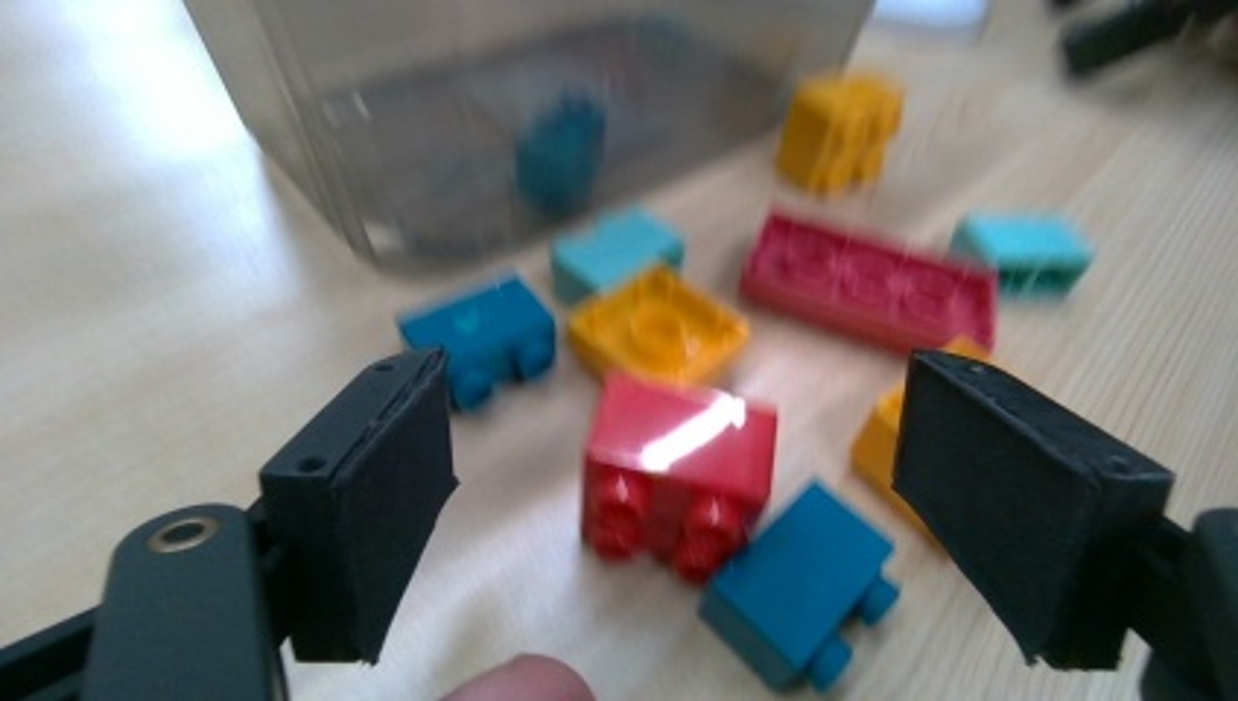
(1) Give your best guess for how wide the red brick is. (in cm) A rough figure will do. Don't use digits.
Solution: three centimetres
